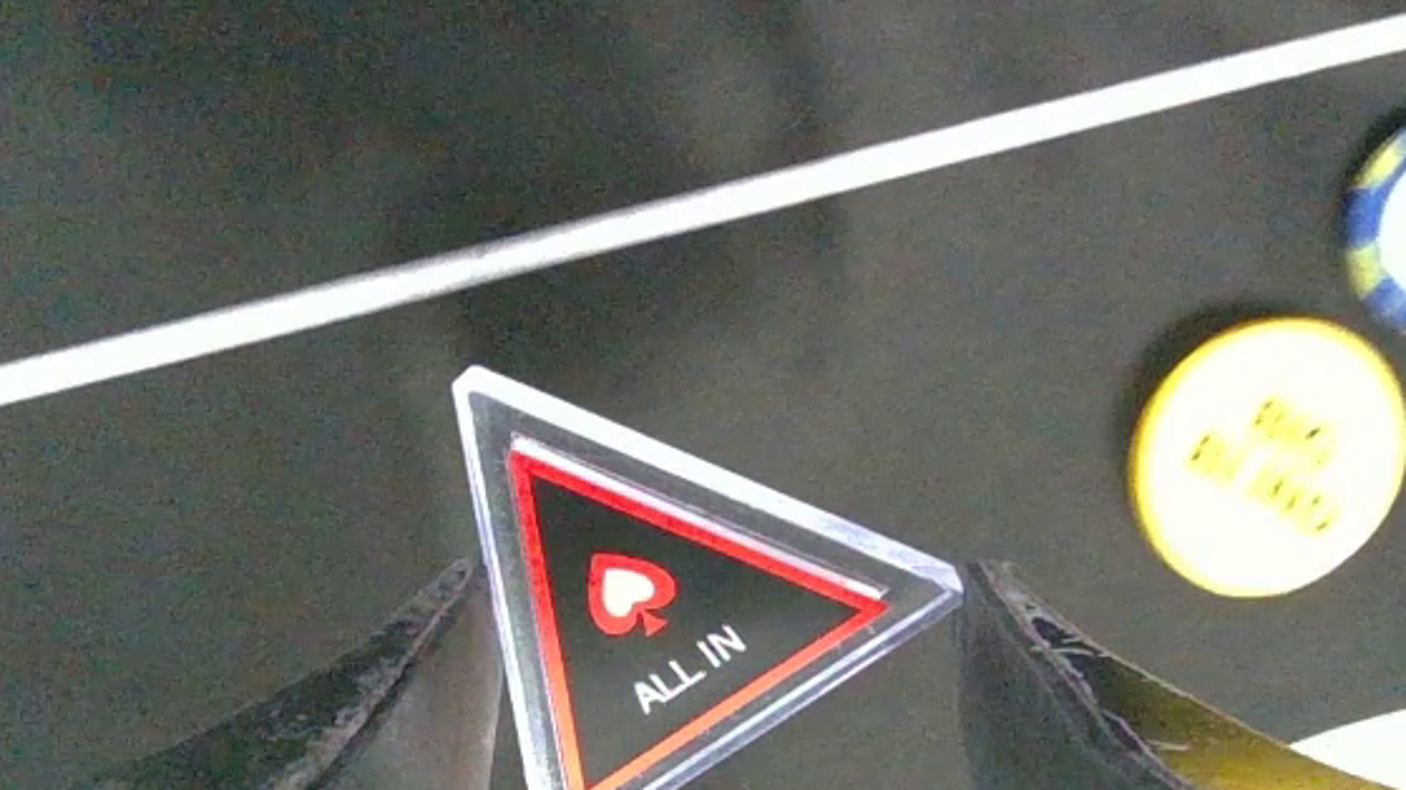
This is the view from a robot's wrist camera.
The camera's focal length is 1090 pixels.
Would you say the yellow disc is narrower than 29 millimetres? Nope
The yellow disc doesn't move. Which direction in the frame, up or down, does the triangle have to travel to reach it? Up
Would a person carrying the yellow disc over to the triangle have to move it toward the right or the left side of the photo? Left
